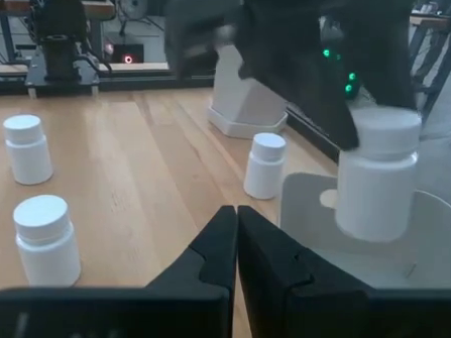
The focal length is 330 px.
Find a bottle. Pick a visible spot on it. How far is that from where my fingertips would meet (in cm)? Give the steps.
Where the fingertips would meet: pixel (238, 226), depth ≈ 10.9 cm
Bottle: pixel (376, 166), depth ≈ 17.3 cm
Ahead = object depth − fingertip depth = 17.3 − 10.9 = 6.4 cm
Right of the fingertips ≈ 8.0 cm
Down from the fingertips ≈ -2.0 cm
Distance = √(ahead² + right² + down²) = √(6.4² + 8.0² + (-2.0)²) = 10.4 cm
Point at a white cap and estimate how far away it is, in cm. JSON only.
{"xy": [22, 125], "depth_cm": 34.1}
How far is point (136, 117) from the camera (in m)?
0.55
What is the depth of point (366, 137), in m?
0.17
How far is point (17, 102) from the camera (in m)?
0.56
